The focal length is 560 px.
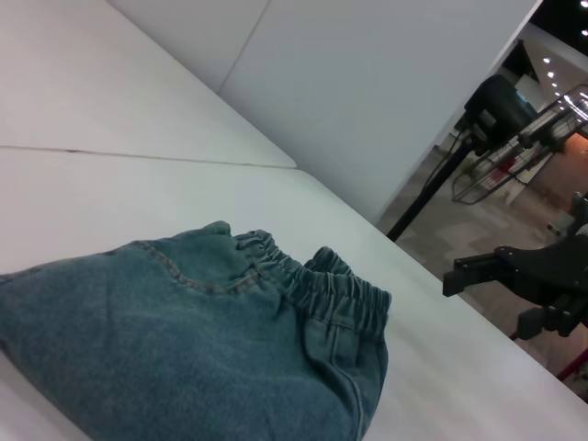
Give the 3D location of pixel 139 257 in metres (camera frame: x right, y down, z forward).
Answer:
(-0.103, 0.024, 0.391)

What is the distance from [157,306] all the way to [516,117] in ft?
5.316

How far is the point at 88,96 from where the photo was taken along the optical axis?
0.699 metres

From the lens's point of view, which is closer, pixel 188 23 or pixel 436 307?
pixel 436 307

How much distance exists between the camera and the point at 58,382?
302 millimetres

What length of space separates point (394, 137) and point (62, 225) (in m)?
0.663

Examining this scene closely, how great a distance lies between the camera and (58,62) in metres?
0.738

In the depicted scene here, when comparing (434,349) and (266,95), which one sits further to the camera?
(266,95)

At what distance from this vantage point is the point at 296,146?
3.460ft

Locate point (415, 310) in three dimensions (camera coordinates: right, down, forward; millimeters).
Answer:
(162, 110, 710)

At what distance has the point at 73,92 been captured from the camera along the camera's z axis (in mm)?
683

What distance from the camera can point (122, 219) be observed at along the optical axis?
1.632 ft

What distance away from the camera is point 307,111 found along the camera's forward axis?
1.038m

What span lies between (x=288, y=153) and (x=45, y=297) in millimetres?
775

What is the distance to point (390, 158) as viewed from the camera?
98.2cm

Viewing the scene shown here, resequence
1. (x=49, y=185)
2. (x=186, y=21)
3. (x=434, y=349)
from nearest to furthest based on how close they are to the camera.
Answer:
(x=49, y=185) → (x=434, y=349) → (x=186, y=21)

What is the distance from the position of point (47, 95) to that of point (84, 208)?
0.225m

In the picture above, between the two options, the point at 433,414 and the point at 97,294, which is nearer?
the point at 97,294

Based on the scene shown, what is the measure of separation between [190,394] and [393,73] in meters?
0.774

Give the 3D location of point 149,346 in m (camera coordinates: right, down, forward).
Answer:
(-0.080, 0.071, 0.323)

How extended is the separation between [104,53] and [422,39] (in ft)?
1.690

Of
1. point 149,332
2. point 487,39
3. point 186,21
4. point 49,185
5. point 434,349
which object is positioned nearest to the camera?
point 149,332

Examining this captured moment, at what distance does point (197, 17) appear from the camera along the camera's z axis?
3.672 feet
